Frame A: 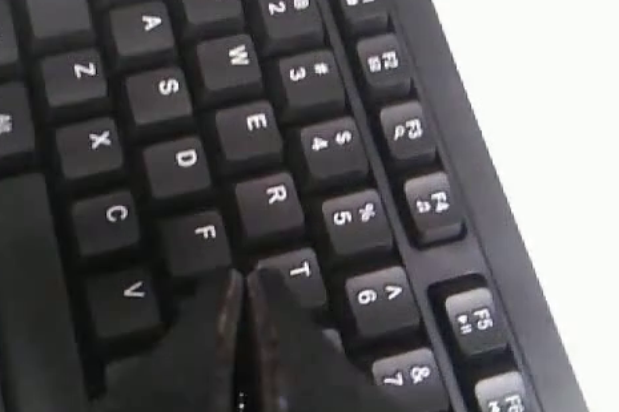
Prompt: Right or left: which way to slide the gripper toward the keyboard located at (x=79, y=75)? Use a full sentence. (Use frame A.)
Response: Relative to my fingers, the keyboard located at (x=79, y=75) is on my left.

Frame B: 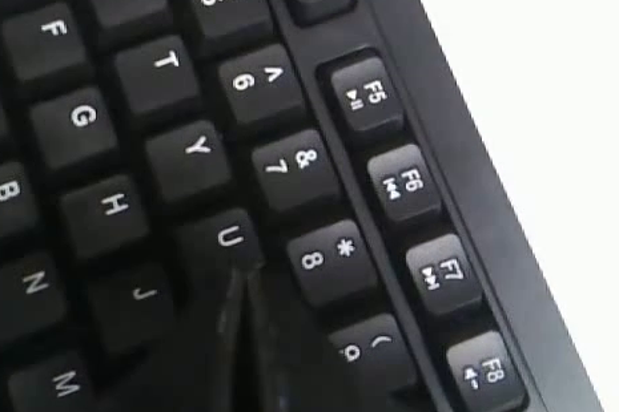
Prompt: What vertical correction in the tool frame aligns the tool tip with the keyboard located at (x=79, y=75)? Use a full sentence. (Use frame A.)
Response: From the hand camera's perspective, the keyboard located at (x=79, y=75) is offset from the gripper centerline by 3.9 cm up.

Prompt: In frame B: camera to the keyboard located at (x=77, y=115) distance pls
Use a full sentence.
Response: Judging by eye, the keyboard located at (x=77, y=115) is 13.0 cm from the camera.

